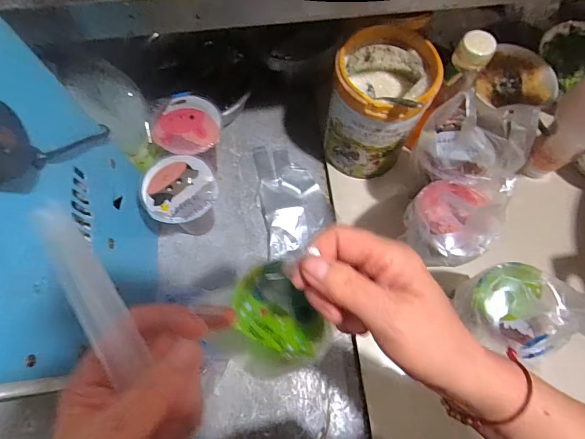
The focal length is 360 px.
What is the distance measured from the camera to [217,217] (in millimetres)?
575

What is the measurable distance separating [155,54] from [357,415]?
64.7 centimetres

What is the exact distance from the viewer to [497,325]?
1.274ft

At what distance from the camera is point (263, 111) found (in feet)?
2.108

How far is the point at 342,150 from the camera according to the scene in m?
0.543

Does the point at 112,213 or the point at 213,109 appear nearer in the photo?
the point at 112,213

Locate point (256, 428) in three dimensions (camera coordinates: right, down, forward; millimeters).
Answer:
(-48, 275, 472)

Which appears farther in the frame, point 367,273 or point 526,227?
point 526,227

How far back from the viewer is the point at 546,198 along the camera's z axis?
0.579 metres

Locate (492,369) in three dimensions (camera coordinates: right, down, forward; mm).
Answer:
(120, 90, 215)

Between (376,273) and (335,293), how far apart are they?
1.18 inches

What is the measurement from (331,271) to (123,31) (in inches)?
13.25

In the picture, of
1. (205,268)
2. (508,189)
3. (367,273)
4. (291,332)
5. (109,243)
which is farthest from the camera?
(205,268)

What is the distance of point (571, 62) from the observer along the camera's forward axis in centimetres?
65.4

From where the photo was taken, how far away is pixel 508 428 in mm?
218

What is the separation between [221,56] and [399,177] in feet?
1.176

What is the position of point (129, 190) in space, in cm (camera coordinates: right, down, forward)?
(-21.2, -3.8, 46.8)

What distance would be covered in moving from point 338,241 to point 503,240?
48.9 centimetres

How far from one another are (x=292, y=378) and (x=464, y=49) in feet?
1.562

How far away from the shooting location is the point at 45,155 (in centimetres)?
30.2

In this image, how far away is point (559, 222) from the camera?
565 mm

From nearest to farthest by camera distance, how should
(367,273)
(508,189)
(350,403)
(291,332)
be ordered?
(367,273)
(291,332)
(508,189)
(350,403)

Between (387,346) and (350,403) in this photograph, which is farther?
(350,403)
